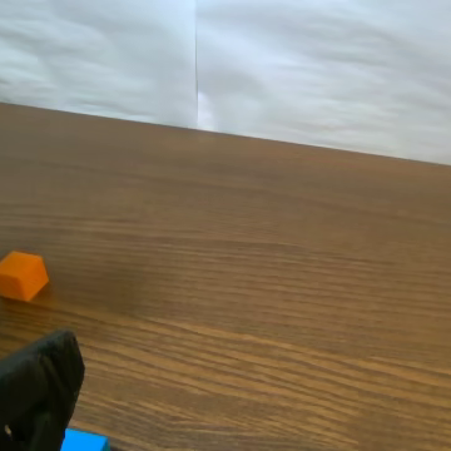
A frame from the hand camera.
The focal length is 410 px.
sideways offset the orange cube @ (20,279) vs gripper Left: 202mm.
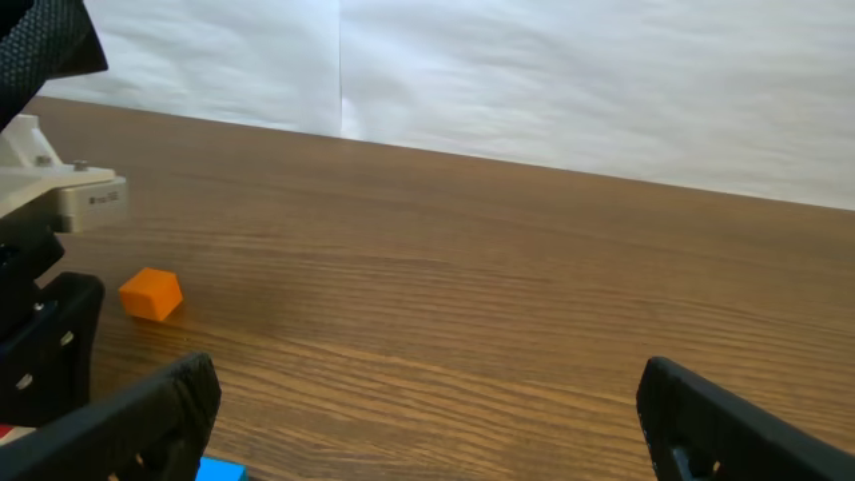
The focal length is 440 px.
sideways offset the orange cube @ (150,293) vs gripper Left: 204mm.
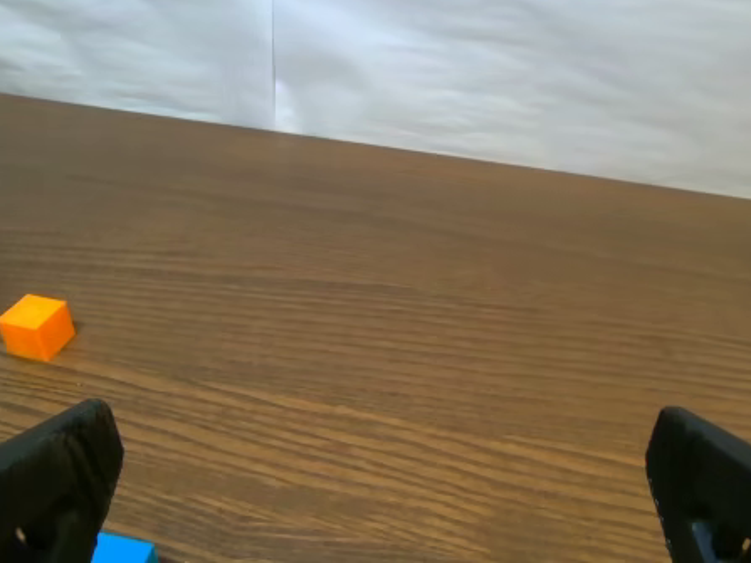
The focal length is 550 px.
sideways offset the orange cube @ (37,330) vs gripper Left: 202mm.
